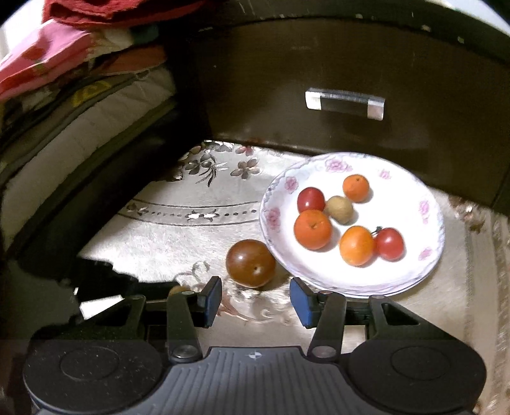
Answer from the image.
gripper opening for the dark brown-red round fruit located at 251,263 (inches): 1.5
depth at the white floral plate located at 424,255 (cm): 16.6
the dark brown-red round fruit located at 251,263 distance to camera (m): 0.180
